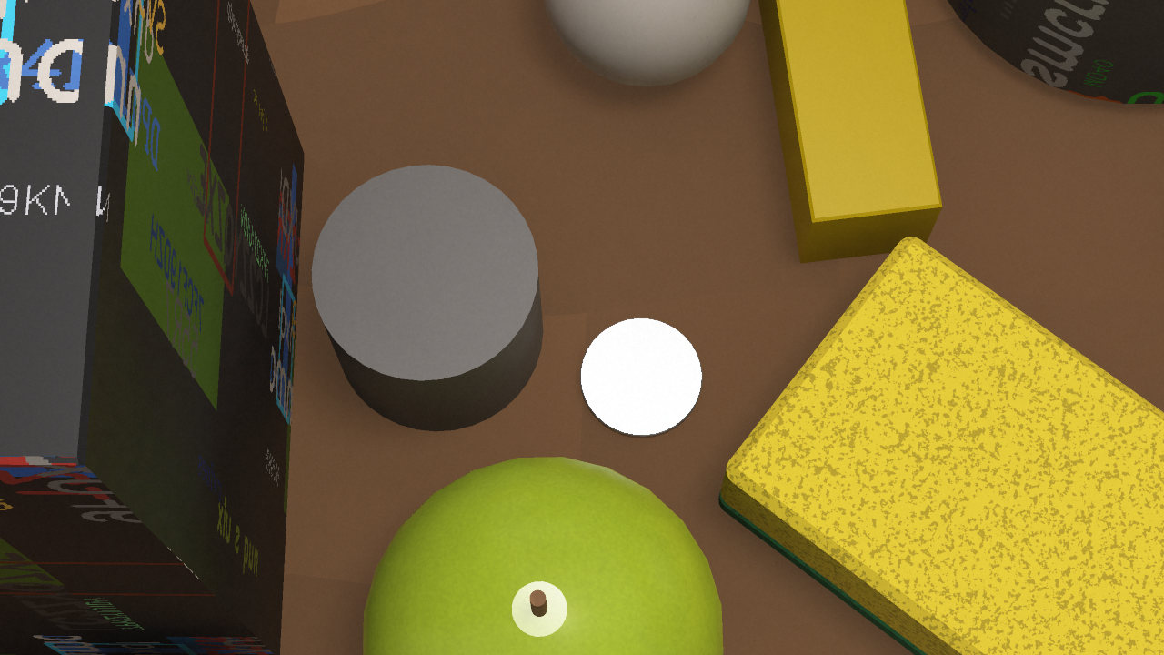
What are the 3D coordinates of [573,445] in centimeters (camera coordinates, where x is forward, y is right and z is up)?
(40.6, -0.2, -2.2)

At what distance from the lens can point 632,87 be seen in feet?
1.398

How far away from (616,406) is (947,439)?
0.064 meters

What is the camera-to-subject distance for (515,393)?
0.405 m

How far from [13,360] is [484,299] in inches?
5.45

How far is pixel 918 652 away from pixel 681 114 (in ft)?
0.371

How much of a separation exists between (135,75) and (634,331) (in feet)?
0.520

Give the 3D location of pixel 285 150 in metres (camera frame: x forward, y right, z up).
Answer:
(0.396, -0.054, 0.032)

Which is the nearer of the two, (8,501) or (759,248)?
(8,501)

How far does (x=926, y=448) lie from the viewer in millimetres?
377

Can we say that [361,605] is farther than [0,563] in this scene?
Yes

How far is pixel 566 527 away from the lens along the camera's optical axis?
0.347 meters

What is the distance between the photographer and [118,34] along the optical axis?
0.259m

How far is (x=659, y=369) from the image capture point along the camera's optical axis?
1.338ft

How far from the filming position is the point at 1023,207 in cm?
41.9

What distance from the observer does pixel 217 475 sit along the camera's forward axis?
32.9cm

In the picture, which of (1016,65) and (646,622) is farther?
(1016,65)
